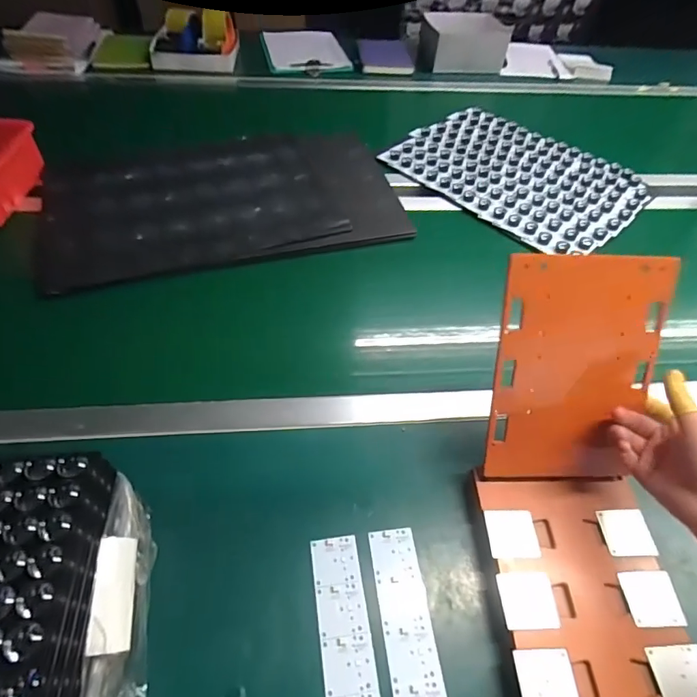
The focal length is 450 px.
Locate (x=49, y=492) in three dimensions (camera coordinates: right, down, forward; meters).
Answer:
(-0.228, 0.110, 0.343)

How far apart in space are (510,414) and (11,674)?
438 millimetres

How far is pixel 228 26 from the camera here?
113.3 cm

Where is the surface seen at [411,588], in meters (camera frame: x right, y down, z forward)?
(0.063, 0.240, 0.447)

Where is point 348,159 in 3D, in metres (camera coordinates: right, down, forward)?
(0.001, -0.377, 0.898)

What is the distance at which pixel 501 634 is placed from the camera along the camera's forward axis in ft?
1.369

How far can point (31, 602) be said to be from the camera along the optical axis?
300 mm

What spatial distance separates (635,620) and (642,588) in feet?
0.098

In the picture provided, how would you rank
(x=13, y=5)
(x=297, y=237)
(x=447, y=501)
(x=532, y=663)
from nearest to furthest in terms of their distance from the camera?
(x=532, y=663)
(x=447, y=501)
(x=297, y=237)
(x=13, y=5)

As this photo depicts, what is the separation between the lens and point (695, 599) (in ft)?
1.493

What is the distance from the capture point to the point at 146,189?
0.789m

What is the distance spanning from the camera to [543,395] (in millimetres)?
452

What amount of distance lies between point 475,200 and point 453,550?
62.2cm

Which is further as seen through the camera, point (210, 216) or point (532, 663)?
point (210, 216)

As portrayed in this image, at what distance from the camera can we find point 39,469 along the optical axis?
1.149 feet

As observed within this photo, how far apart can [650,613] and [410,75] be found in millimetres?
1223

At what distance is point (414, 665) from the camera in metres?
0.408

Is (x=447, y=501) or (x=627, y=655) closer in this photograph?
(x=627, y=655)

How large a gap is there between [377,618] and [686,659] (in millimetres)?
270

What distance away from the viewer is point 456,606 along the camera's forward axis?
44.1 cm

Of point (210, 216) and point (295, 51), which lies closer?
point (210, 216)

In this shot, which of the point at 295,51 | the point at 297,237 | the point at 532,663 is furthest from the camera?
the point at 295,51

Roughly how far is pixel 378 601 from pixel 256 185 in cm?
69.5
